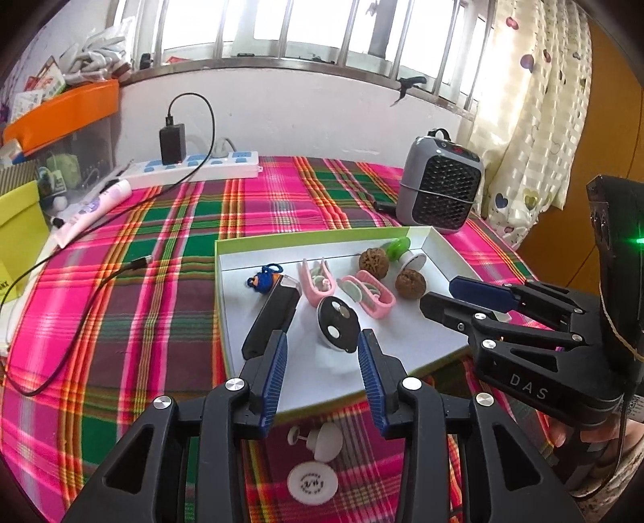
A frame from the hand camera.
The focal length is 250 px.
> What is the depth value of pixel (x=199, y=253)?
Close to 0.228 metres.
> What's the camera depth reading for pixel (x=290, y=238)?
About 0.217 metres from the camera.
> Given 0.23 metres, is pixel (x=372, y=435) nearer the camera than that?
Yes.
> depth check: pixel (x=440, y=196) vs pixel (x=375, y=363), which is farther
It's pixel (x=440, y=196).
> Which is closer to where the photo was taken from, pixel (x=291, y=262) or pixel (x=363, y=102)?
Pixel (x=291, y=262) is closer to the camera.
